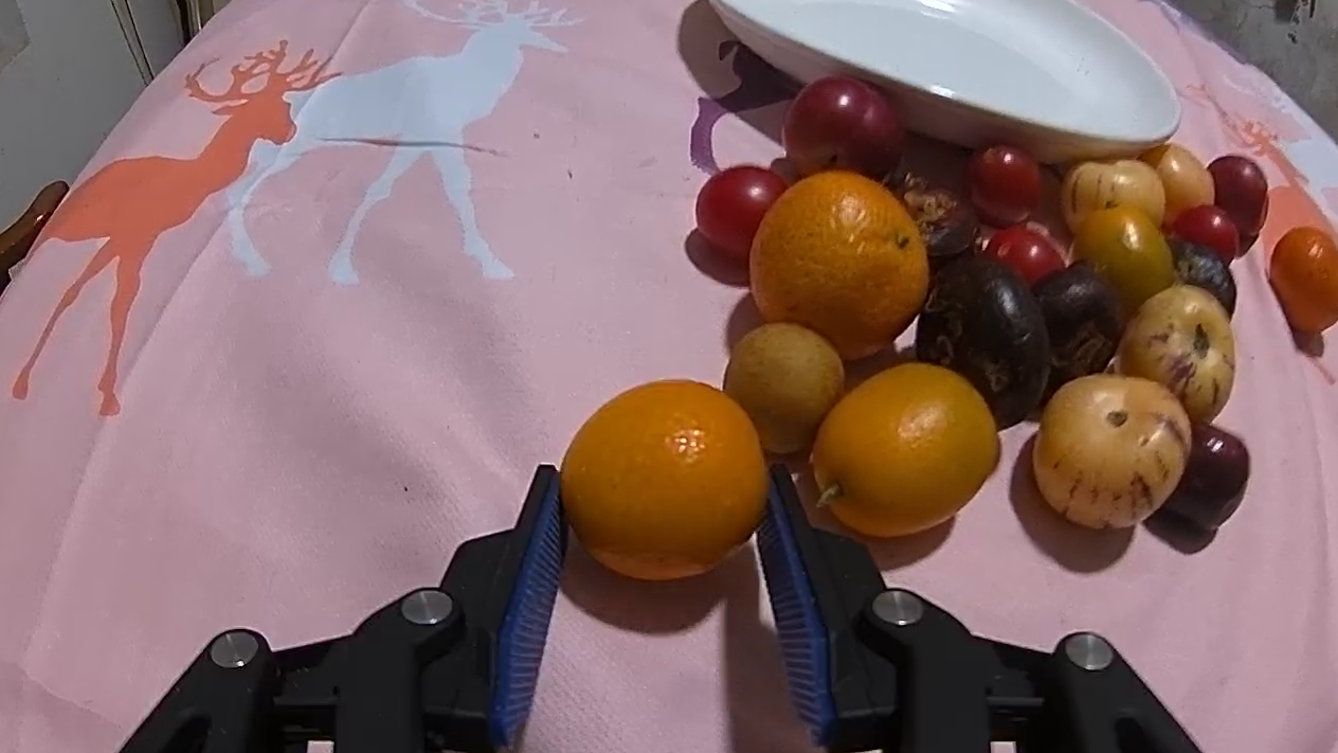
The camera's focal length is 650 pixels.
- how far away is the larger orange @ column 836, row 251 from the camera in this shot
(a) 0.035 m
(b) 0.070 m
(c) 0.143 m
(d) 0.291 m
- c
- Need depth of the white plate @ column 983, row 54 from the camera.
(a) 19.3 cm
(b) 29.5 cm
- b
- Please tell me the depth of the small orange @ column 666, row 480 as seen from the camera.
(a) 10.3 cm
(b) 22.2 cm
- a
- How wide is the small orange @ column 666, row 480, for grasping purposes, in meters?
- 0.036 m
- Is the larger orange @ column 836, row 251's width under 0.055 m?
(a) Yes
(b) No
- a
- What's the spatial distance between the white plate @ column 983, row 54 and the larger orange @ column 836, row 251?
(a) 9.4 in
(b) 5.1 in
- a
